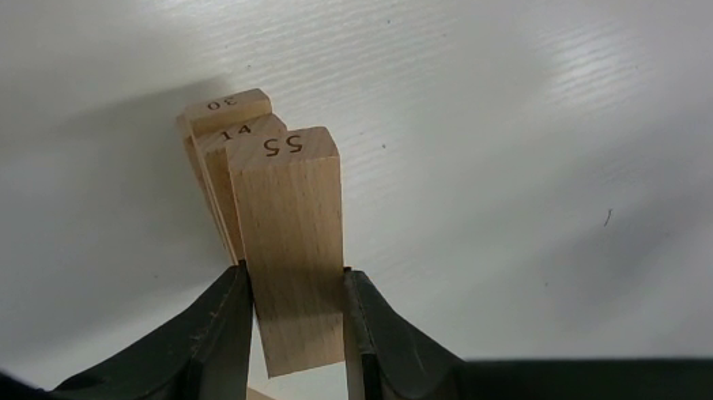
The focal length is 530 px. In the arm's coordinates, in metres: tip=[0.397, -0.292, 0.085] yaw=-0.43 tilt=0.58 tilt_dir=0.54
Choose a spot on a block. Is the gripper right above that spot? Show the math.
Block: pixel (286, 176)
Where the gripper would land: (296, 278)
Error right in the image ≈ -0.007 m
Error up in the image ≈ 0.036 m
Image right, in the arm's axes = (cos(yaw), sin(yaw)) = (cos(-0.43), sin(-0.43)) = (0.909, -0.417)
Image up, in the arm's axes = (-sin(yaw), cos(yaw)) = (0.417, 0.909)
Move = error right · image right + error up · image up = -0.007 · (0.909, -0.417) + 0.036 · (0.417, 0.909) = (0.009, 0.036) m
Goal = tip + move = (0.397, -0.292) + (0.009, 0.036) = (0.406, -0.256) m
Length of the move = √(0.009² + 0.036²) = 0.037 m
Lined up (within 0.02 m)? 0.037 ≥ 0.02, so no
